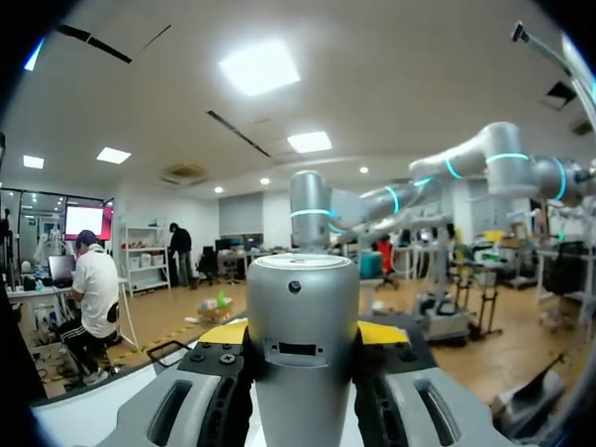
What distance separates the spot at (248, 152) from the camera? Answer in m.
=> 3.48
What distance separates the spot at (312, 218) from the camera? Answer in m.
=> 0.51
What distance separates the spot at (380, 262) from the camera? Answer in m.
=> 1.62
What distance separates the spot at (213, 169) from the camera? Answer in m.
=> 4.11
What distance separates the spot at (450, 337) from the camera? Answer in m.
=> 1.35
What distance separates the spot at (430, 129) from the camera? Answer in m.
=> 2.52
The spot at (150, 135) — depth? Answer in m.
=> 2.32
